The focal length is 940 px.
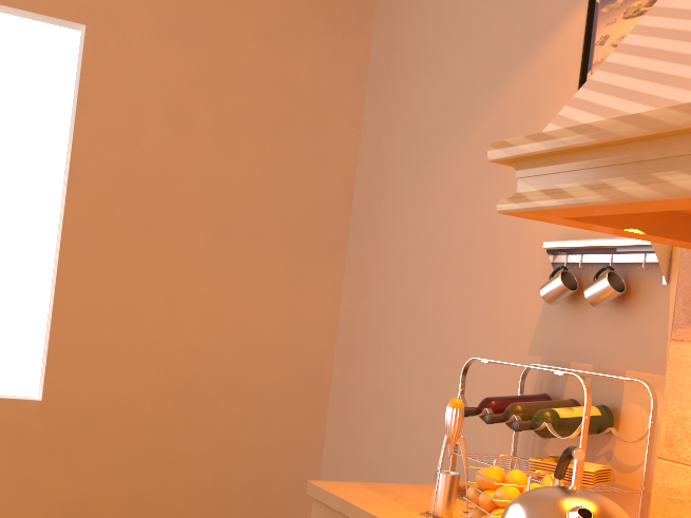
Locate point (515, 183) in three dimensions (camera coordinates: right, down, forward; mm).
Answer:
(517, -230, 2879)

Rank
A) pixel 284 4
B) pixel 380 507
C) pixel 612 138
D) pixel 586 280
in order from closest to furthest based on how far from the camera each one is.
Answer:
pixel 612 138
pixel 380 507
pixel 586 280
pixel 284 4

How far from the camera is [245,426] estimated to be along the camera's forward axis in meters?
3.66

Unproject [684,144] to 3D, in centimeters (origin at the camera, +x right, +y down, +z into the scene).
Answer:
(49, -17, 138)

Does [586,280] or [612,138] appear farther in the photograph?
[586,280]

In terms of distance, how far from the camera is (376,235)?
3645 millimetres

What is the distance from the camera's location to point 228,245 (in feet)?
11.9

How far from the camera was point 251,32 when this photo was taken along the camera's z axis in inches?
145

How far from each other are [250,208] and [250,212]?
2cm

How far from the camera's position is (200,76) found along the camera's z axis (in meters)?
3.59

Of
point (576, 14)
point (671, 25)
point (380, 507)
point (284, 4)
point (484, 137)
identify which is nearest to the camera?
point (671, 25)

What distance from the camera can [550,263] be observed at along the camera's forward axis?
2.67 metres

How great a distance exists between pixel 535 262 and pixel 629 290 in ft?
1.32

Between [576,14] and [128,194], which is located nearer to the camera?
[576,14]

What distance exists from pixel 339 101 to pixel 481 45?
84cm

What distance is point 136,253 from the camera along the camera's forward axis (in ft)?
11.4

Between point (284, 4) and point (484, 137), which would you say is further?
point (284, 4)

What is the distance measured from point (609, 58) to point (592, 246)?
31.4 inches

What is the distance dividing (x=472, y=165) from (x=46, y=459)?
1.83 meters

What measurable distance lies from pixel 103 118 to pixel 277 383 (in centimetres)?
121

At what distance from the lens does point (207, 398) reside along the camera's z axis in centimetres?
359

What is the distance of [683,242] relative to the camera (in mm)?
1853

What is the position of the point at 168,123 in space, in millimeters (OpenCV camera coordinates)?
(-665, -504, 3532)
